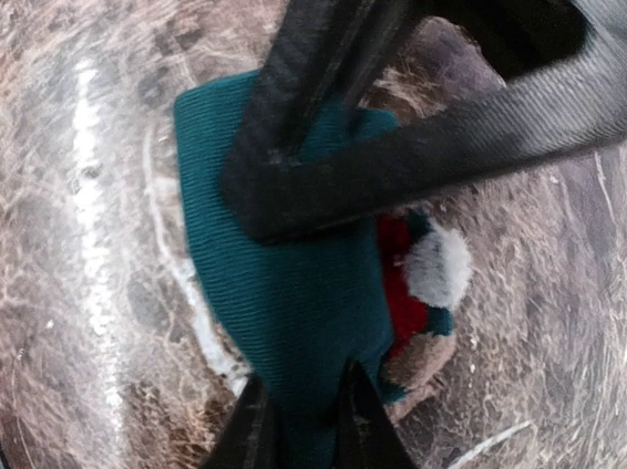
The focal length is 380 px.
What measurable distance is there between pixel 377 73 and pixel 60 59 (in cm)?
8.5

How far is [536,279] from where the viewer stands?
12.0cm

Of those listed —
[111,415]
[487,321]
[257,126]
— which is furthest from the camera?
[487,321]

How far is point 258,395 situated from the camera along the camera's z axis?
7.3cm

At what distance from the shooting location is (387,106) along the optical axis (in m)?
0.11

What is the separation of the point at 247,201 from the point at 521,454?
0.14m

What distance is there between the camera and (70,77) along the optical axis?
0.08 m

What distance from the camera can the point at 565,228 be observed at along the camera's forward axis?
12.6 cm

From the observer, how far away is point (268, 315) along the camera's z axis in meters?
0.07

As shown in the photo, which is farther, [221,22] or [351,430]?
[221,22]

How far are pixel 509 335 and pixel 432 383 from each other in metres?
0.03

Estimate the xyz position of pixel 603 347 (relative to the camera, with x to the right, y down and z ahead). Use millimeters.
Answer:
(133, 50, 133)

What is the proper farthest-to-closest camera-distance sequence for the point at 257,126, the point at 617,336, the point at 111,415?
the point at 617,336, the point at 111,415, the point at 257,126

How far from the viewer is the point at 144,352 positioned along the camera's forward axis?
86 millimetres

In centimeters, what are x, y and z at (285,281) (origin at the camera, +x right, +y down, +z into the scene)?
(-0.5, 0.9, 6.9)

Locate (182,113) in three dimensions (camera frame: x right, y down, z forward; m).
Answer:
(-0.028, -0.026, 0.074)

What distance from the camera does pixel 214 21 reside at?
0.308 feet

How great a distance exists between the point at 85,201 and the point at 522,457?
17.6cm

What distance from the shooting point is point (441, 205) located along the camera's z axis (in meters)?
0.11

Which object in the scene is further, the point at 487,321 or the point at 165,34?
the point at 487,321

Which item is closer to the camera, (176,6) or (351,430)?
(351,430)

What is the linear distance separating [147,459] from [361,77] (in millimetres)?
109

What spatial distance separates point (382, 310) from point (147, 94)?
80mm
